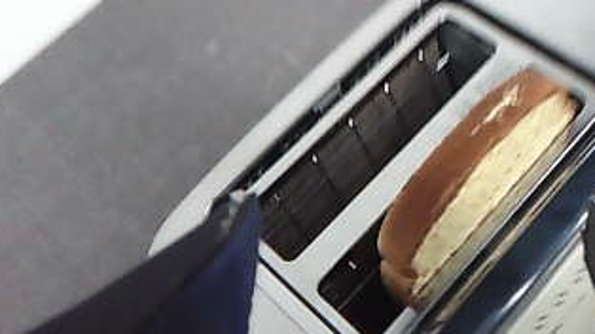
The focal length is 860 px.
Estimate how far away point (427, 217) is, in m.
0.326
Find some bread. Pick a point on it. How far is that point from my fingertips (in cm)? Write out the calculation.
Where the fingertips would meet: pixel (432, 253), depth ≈ 12.3 cm
Bread: pixel (472, 173), depth ≈ 33.8 cm
Ahead = object depth − fingertip depth = 33.8 − 12.3 = 21.5 cm
Right of the fingertips ≈ 1.8 cm
Down from the fingertips ≈ 2.0 cm
Distance = √(ahead² + right² + down²) = √(21.5² + 1.8² + 2.0²) = 21.7 cm
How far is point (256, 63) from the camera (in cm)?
67.9
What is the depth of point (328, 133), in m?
0.411
